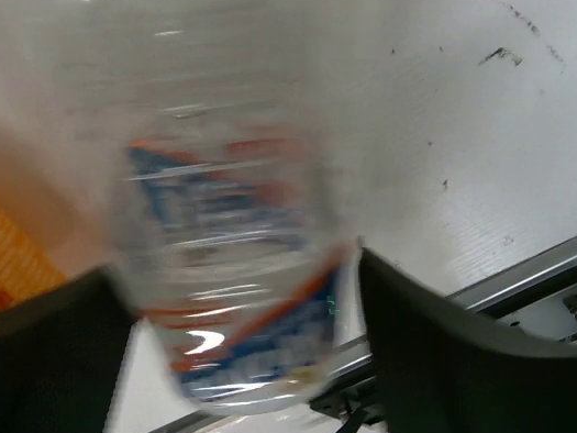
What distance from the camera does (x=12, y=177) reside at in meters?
0.14

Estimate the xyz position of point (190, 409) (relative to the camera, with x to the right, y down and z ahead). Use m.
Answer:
(-0.068, 0.134, 0.296)

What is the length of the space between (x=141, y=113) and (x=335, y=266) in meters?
0.08

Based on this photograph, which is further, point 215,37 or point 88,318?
point 215,37

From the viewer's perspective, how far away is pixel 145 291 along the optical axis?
113 millimetres

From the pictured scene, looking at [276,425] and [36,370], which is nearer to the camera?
[36,370]

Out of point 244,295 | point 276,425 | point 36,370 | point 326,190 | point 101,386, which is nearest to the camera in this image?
point 36,370

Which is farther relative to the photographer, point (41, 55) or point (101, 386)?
point (41, 55)

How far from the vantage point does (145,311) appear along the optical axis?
0.11 meters

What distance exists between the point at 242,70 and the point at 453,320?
0.09 m

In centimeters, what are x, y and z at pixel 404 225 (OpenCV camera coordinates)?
(5.2, 0.4, 19.6)

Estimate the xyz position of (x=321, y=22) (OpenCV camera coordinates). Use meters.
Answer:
(0.010, -0.057, 0.125)

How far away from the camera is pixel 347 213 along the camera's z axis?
0.602 feet

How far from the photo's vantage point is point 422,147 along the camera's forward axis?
0.17 metres

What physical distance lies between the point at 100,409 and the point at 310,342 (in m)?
0.06

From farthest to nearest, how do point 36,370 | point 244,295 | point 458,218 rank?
point 458,218 → point 244,295 → point 36,370

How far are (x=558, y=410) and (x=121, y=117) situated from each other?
132 millimetres

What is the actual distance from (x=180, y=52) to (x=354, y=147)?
0.230ft

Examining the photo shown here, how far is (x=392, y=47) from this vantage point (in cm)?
13.4

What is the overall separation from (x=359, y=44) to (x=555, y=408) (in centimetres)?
11.8

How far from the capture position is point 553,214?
0.21 metres

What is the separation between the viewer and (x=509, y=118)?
6.41 inches

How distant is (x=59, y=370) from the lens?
2.58 inches
